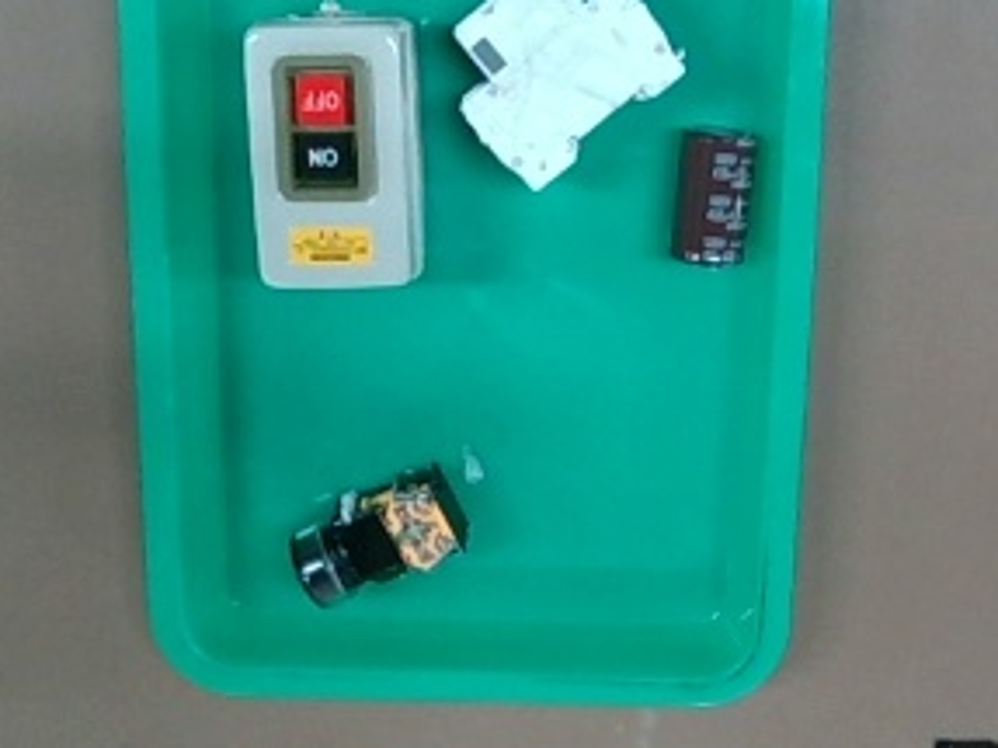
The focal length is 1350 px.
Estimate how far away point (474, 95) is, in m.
0.498
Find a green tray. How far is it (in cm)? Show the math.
Location: (547, 422)
Edge pixels: (130, 282), (811, 298)
Size in the image = sqrt((811 - 130)^2 + (298 - 282)^2) = 681 px
Physical size ≈ 26.3 cm
Distance = focal length * physical size / size in the image = 1350 * 26.3 / 681 = 52.1 cm
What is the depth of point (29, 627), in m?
0.582
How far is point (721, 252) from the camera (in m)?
0.520
